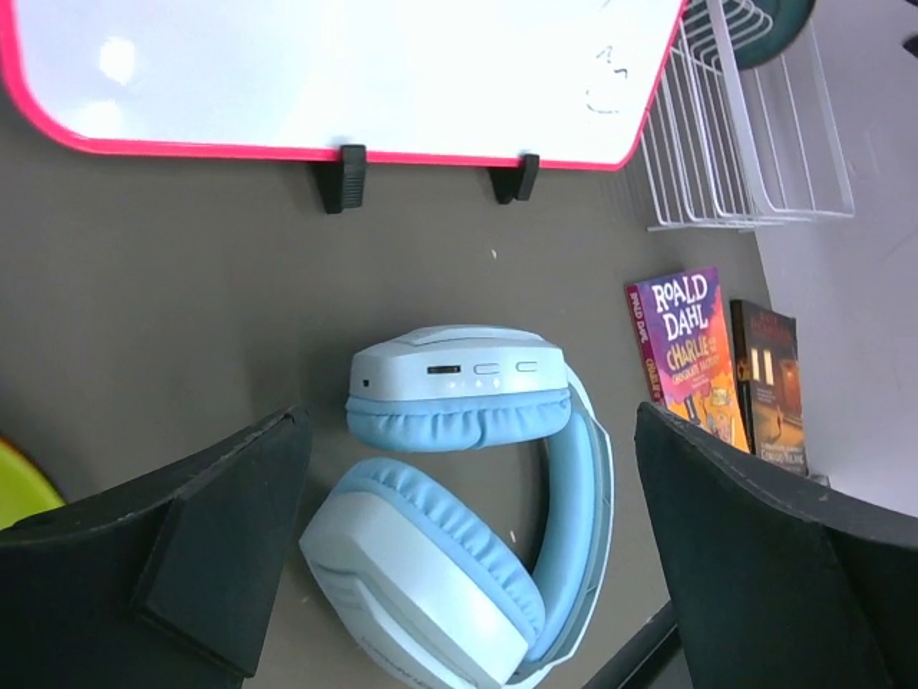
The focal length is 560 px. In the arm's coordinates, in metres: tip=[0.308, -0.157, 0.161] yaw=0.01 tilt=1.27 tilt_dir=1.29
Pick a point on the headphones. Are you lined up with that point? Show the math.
Headphones: pixel (432, 594)
Where the gripper would land, going straight down: (257, 454)
Offset right in the image ≈ 0.037 m
Offset up in the image ≈ -0.053 m
Image right, in the arm's axes = (cos(yaw), sin(yaw)) = (cos(0.01), sin(0.01)) = (1.000, 0.010)
Image up, in the arm's axes = (-sin(yaw), cos(yaw)) = (-0.010, 1.000)
Move = offset right × image right + offset up × image up = 0.037 × (1.000, 0.010) + (-0.053) × (-0.010, 1.000) = (0.038, -0.053) m
New position = tip + move = (0.308, -0.157) + (0.038, -0.053) = (0.346, -0.210) m
Length of the move = √(0.038² + (-0.053)²) = 0.065 m
Lined up (within 0.02 m)? 0.065 ≥ 0.02, so no
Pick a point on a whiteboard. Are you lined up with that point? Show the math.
Whiteboard: pixel (469, 82)
Where the gripper would land, going straight down: (257, 454)
Offset right in the image ≈ 0.072 m
Offset up in the image ≈ 0.203 m
Image right, in the arm's axes = (cos(yaw), sin(yaw)) = (cos(0.01), sin(0.01)) = (1.000, 0.010)
Image up, in the arm's axes = (-sin(yaw), cos(yaw)) = (-0.010, 1.000)
Move = offset right × image right + offset up × image up = 0.072 × (1.000, 0.010) + 0.203 × (-0.010, 1.000) = (0.070, 0.204) m
New position = tip + move = (0.308, -0.157) + (0.070, 0.204) = (0.378, 0.047) m
Length of the move = √(0.070² + 0.204²) = 0.216 m
Lined up (within 0.02 m)? 0.216 ≥ 0.02, so no
